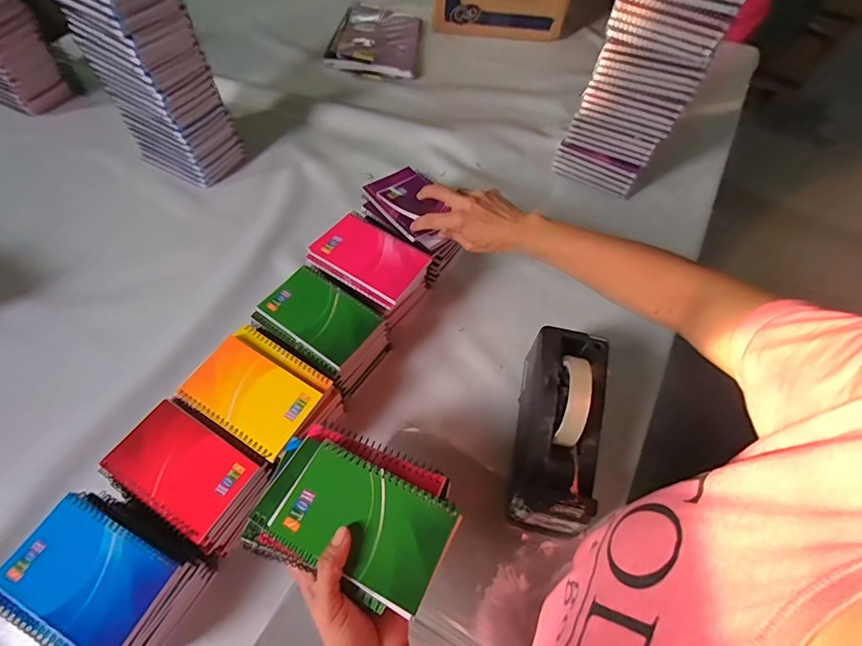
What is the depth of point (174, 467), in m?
0.438
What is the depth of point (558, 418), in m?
0.457
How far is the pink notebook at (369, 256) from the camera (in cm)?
57.4
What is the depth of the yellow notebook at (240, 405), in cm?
47.8
